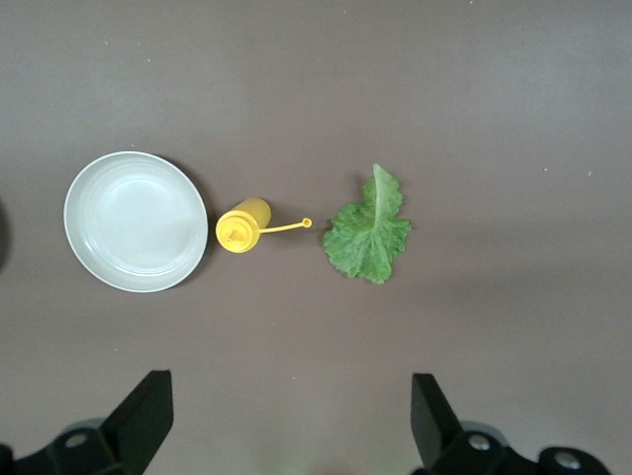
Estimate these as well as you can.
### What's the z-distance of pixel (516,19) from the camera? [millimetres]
534

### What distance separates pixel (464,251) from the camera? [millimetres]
603

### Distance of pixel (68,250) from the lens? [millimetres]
599

